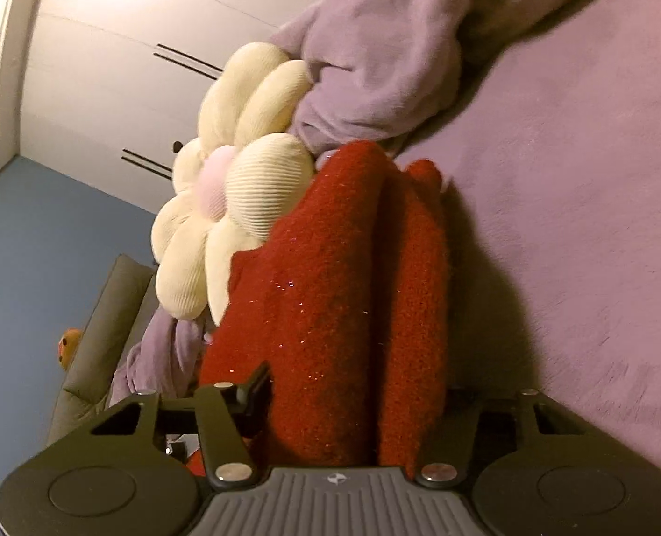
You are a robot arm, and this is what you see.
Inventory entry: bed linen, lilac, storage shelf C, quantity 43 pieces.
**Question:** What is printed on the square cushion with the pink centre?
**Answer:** The cushion is flower-shaped, not square.

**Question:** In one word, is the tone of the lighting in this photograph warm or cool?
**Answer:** Warm

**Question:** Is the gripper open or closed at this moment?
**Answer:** Open, with fabric between its fingers.

**Question:** At what distance from the camera does the spot at pixel x=104, y=344 appear, in centimeters?
**Answer:** I'd estimate 144.6 centimeters.

**Question:** If you measured straight from the crumpled lilac blanket at x=378, y=66 to the spot at pixel x=554, y=247 with a ruler, what would you get, in centimeters?
**Answer:** Around 21.7 centimeters, point to point.

**Question:** Answer this for the image: the spot at pixel x=117, y=293 closer to the camera than the crumpled lilac blanket at x=378, y=66? (Y/N)
**Answer:** N

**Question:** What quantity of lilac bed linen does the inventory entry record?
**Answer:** The inventory entry records a quantity of 43 pieces.

